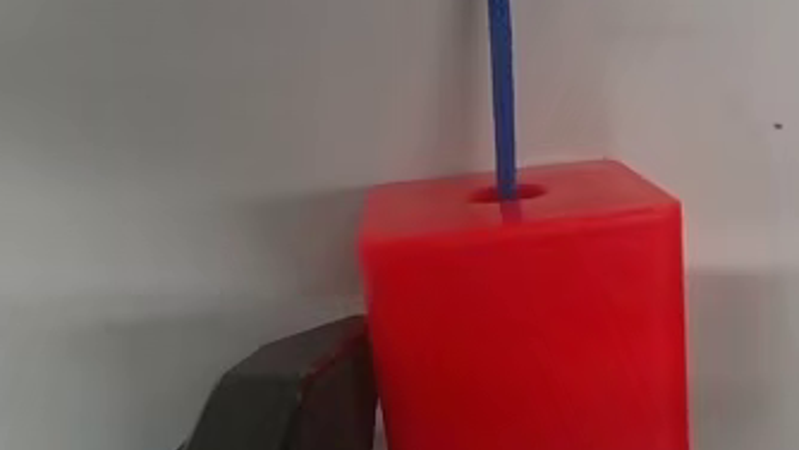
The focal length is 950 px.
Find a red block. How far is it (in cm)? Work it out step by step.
Location: (529, 317)
Opposite edges: (376, 361), (683, 326)
Apparent span = √((683 − 376)² + (361 − 326)²) = 309 px
True span ≈ 2.9 cm
Distance = focal length × true span / apparent span = 950 × 2.9 / 309 = 8.9 cm
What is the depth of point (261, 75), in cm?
10.1
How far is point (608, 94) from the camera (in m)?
0.105
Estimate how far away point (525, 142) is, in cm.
10.6
